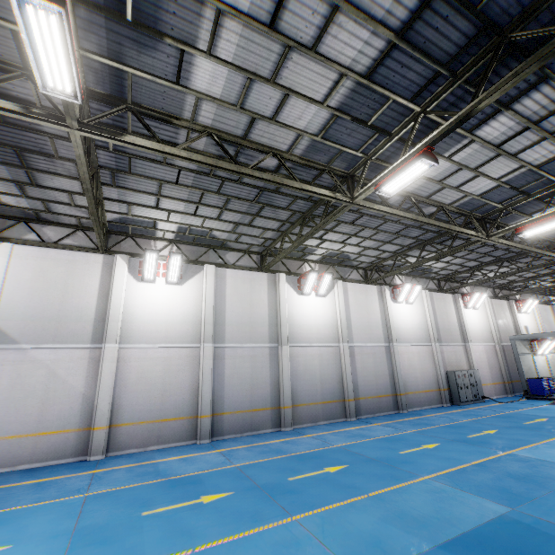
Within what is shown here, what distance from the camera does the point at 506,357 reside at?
23.7 m

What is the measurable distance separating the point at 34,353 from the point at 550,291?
3998 cm

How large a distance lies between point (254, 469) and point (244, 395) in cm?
492

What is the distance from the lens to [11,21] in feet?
17.5

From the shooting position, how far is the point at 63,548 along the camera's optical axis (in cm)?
519

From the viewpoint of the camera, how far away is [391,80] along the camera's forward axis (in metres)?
6.62

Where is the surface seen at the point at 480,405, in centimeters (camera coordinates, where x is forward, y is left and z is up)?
(1868, -1341, -845)

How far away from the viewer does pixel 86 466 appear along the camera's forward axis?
32.0 ft

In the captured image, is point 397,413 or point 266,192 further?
point 397,413

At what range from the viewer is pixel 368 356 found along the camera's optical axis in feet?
57.3

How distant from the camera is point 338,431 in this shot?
13.2 m

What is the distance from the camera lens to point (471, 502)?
6136mm

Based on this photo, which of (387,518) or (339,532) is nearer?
(339,532)

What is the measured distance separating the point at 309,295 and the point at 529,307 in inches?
945

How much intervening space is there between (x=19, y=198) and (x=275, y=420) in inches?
547

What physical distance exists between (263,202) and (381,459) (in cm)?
986

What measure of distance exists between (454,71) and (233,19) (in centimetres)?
492

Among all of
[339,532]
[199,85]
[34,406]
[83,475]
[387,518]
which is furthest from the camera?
[34,406]

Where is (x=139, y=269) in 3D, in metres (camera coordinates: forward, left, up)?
(13.16, 6.27, 0.34)

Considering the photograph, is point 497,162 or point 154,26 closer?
point 154,26

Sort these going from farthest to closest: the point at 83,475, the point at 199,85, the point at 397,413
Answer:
the point at 397,413
the point at 83,475
the point at 199,85

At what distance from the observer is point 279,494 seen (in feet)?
22.8

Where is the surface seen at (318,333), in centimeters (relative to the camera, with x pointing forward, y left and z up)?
(1636, -234, -322)
